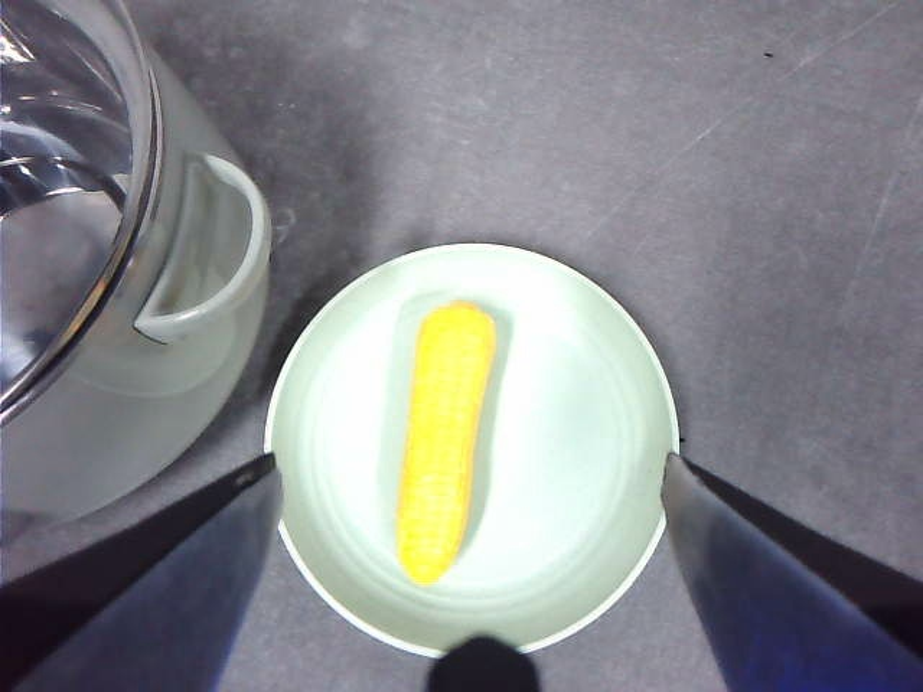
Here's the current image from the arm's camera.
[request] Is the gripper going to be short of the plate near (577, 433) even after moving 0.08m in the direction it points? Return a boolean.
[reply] True
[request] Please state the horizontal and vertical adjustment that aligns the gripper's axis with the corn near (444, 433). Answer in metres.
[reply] The in-plane displacement from the gripper axis to the corn near (444, 433) amounts to 0.013m left and 0.077m down.
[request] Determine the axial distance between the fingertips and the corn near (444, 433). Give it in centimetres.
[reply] Approx. 15.3cm.
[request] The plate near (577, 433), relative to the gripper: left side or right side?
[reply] Right, I think.
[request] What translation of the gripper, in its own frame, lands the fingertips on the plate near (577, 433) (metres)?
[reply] It's 0.055m right, 0.093m down and 0.182m forward in the gripper's frame.
